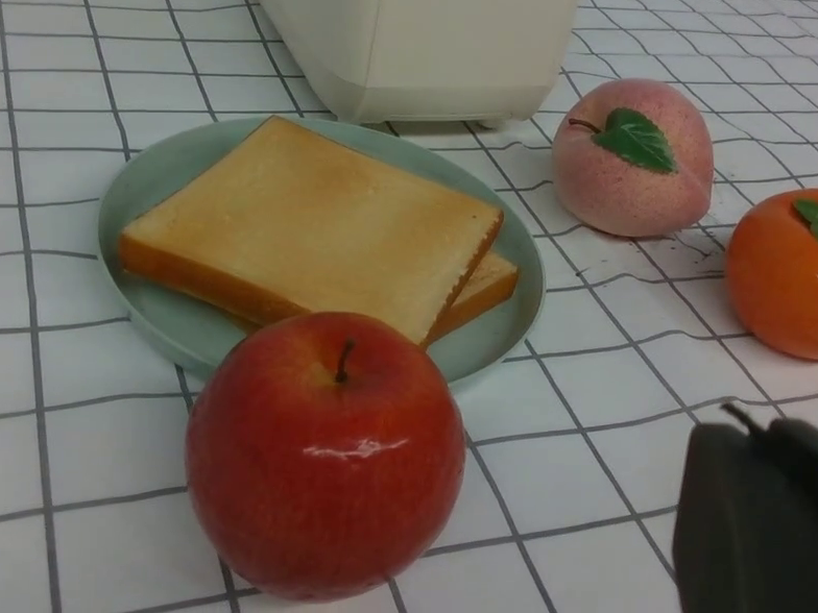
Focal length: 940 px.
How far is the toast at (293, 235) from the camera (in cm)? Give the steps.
Physical size ≈ 13.4 cm
Edge pixels: (179, 190), (484, 311)
Size in pixels = √((484 − 179)² + (311 − 190)²) = 328 px
Depth = focal length × physical size ÷ size in pixels = 940 × 13.4 ÷ 328 = 38.4 cm
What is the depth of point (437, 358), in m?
0.37
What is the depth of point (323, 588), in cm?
25.0
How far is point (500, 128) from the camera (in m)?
0.55
